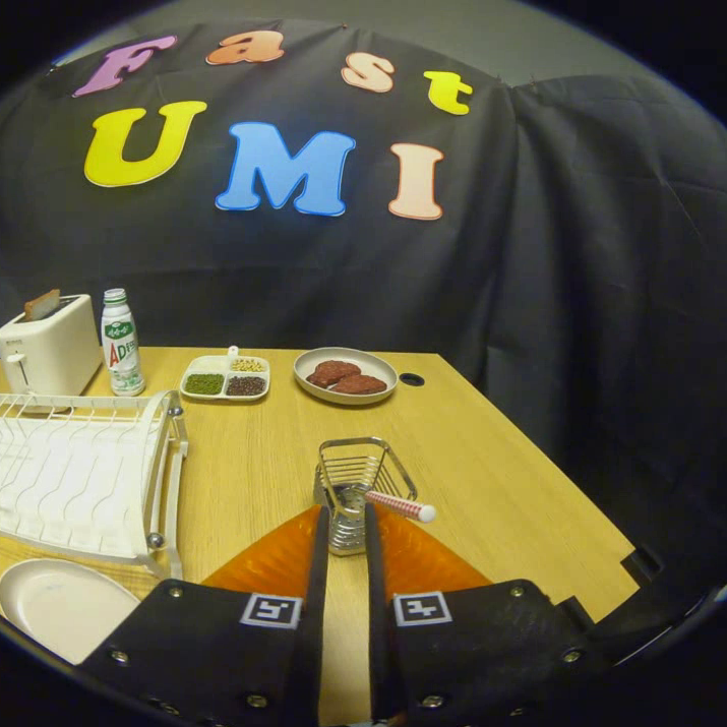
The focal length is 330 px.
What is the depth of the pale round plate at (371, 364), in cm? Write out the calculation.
True size ≈ 20.4 cm
Edge pixels: (295, 375), (397, 375)
Apparent size = 397 − 295 = 102 px
Depth = focal length × true size / apparent size = 330 × 20.4 / 102 = 66.0 cm
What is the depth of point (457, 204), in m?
0.845
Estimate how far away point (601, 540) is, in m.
0.296
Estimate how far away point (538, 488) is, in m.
0.407
